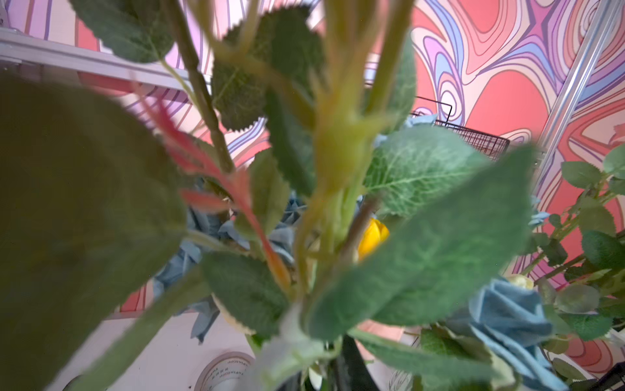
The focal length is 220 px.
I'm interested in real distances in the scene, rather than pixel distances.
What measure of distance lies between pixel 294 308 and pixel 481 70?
72.4 centimetres

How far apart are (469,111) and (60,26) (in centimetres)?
83.1

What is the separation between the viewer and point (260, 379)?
0.061 metres

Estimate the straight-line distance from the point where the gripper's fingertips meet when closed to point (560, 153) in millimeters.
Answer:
923

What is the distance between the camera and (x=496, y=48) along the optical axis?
54.7 centimetres

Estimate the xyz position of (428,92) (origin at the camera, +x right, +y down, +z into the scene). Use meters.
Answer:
(0.283, -0.231, 0.537)

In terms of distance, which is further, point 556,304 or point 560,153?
point 560,153

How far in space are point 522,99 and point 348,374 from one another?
847 millimetres

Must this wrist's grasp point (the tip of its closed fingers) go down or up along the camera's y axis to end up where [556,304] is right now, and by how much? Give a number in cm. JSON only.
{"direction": "down", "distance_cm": 6.1}

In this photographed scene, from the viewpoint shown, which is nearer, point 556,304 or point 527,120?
point 556,304

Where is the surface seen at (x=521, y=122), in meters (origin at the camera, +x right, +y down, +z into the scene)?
(0.603, -0.189, 0.632)

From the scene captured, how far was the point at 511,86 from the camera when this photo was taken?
0.588m

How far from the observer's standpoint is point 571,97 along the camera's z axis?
615 millimetres

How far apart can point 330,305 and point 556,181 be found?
0.936 meters

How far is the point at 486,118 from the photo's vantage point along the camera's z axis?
23.61 inches

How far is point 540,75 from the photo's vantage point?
1.968 feet

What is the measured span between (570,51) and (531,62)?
0.419ft

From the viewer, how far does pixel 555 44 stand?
22.82 inches

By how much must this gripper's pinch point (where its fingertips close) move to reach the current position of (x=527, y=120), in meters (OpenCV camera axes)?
(0.624, -0.248, 0.540)

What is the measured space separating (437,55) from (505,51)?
0.667 feet

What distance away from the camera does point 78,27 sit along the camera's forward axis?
0.329 meters

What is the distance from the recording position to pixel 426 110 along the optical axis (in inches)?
21.65

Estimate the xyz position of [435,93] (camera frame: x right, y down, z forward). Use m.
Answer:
(0.303, -0.230, 0.543)
